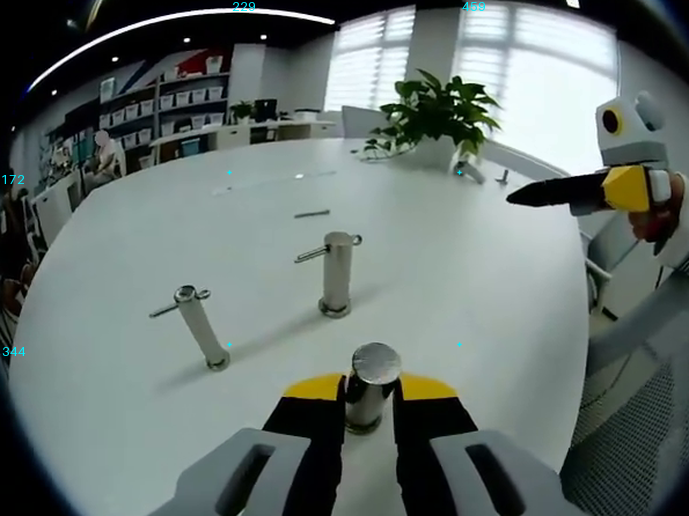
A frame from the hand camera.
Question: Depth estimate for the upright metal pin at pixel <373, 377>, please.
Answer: ~8.4 centimeters.

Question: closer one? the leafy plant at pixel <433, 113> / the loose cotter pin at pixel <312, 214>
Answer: The loose cotter pin.

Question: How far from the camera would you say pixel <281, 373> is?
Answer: ~14.4 centimeters.

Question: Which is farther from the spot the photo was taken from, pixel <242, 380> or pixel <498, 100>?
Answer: Pixel <498, 100>.

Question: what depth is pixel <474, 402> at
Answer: ~12.8 centimeters.

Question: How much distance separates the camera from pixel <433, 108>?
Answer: ~65.9 centimeters.

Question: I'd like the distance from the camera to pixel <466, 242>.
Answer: ~32.2 centimeters.

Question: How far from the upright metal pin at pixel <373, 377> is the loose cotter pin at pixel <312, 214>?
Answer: ~28.6 centimeters.

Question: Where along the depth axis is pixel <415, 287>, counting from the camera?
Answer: ~22.8 centimeters.

